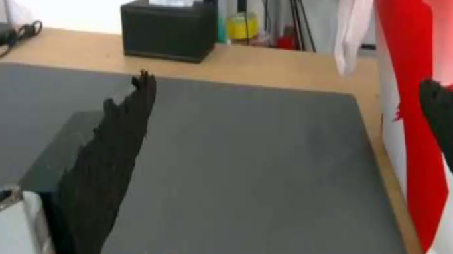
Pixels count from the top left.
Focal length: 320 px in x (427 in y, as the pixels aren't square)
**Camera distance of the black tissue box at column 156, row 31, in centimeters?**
77.1 cm

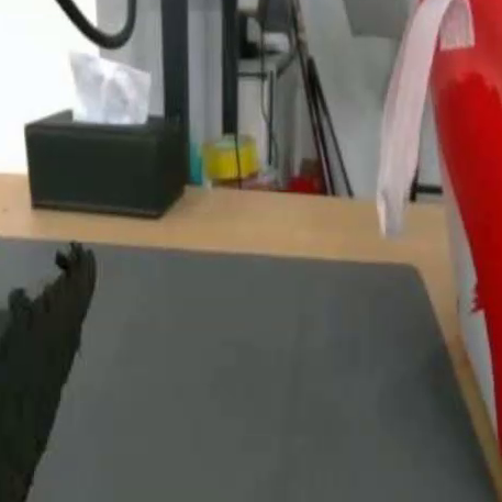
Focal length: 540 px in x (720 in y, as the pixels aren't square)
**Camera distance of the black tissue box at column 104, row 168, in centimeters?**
76.4 cm

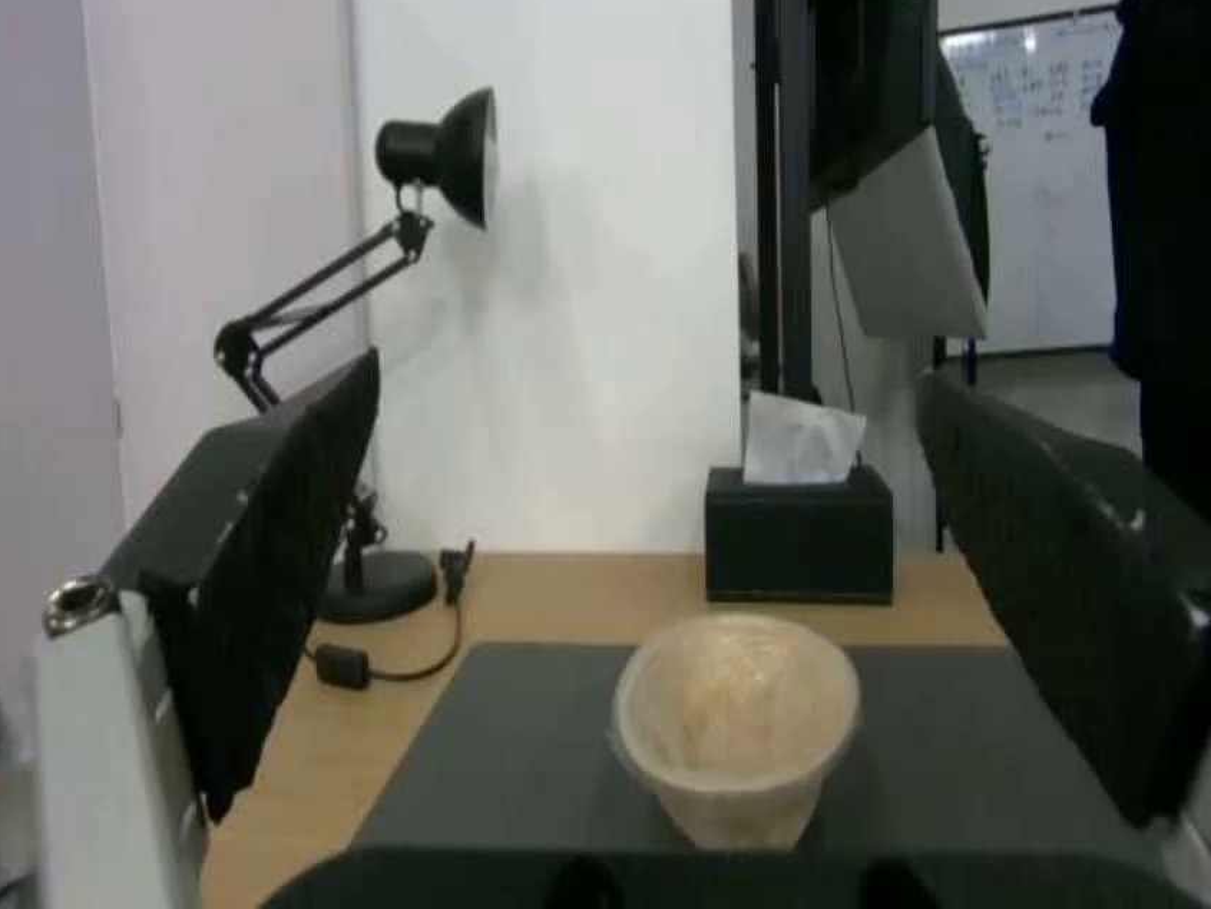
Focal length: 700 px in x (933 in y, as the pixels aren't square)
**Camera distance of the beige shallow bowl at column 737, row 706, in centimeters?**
51.6 cm

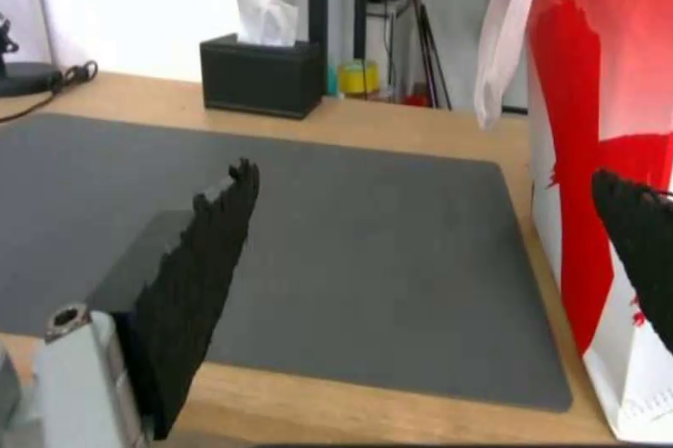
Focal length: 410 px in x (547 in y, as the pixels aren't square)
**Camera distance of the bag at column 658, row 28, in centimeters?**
23.7 cm

